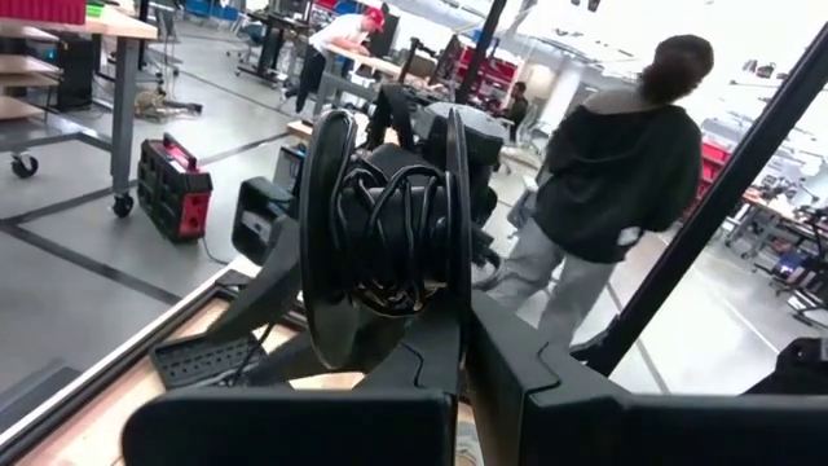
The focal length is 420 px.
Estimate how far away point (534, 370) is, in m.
0.064
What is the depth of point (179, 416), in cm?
3.5
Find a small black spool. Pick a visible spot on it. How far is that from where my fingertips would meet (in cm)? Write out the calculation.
Where the fingertips would meet: pixel (455, 309), depth ≈ 11.0 cm
Small black spool: pixel (386, 220), depth ≈ 11.6 cm
Forward = object depth − fingertip depth = 11.6 − 11.0 = 0.6 cm
Right of the fingertips ≈ -1.9 cm
Down from the fingertips ≈ -2.3 cm
Distance = √(forward² + right² + down²) = √(0.6² + (-1.9)² + (-2.3)²) = 3.0 cm
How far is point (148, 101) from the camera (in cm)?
354.9
